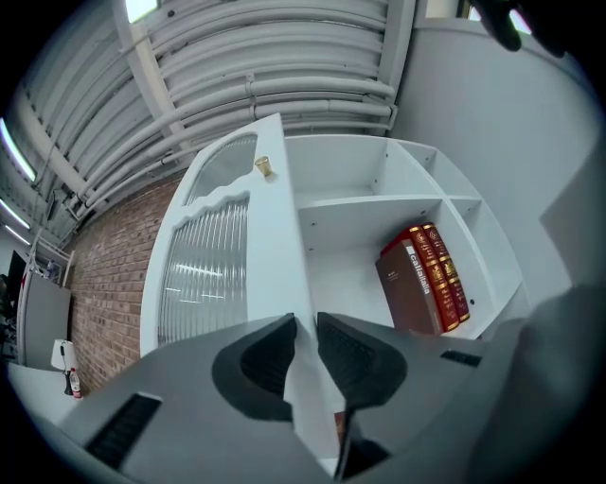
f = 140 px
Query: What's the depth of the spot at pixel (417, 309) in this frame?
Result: 27.3 centimetres.
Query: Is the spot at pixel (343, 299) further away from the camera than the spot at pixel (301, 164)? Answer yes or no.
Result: No.
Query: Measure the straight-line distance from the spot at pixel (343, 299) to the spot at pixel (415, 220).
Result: 32.0 centimetres.
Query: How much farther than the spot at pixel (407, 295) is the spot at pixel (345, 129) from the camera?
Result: 61.7 centimetres.
